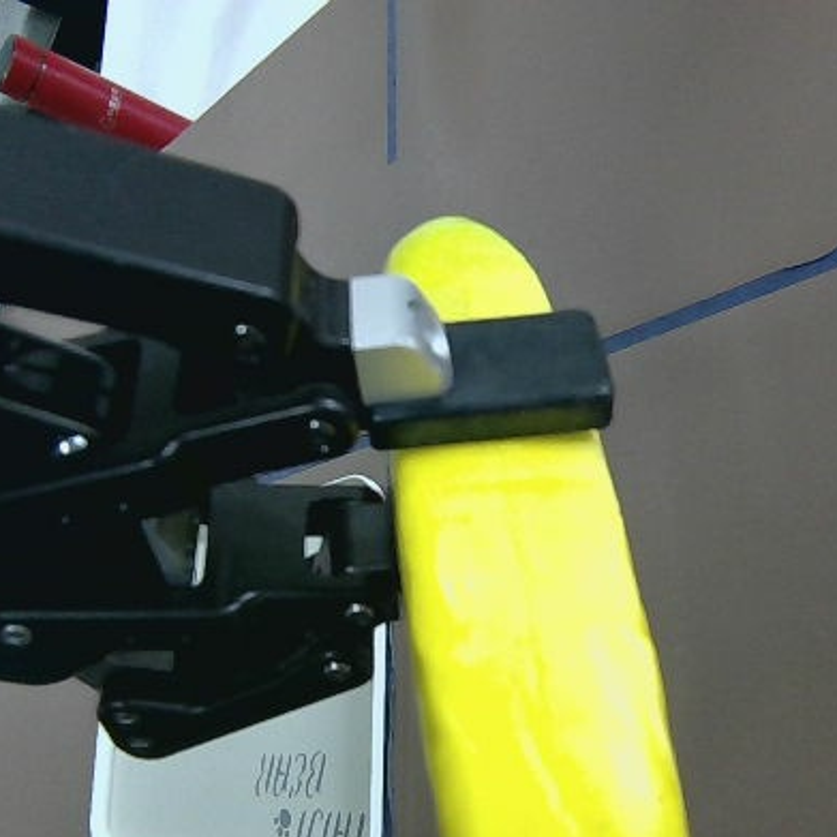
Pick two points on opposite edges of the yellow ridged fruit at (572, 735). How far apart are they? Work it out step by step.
True size ≈ 3.4 cm
Opposite edges: (429, 761), (663, 720)
Size in pixels = √((663 − 429)² + (761 − 720)²) = 238 px
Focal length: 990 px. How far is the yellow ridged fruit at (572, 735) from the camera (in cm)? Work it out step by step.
Distance = focal length × true size / size in pixels = 990 × 3.4 / 238 = 14.1 cm
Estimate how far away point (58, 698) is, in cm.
96.3
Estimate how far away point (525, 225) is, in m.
0.604
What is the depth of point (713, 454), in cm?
48.0
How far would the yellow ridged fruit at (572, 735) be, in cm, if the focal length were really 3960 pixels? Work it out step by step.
Distance = focal length × true size / size in pixels = 3960 × 3.4 / 238 = 56.6 cm
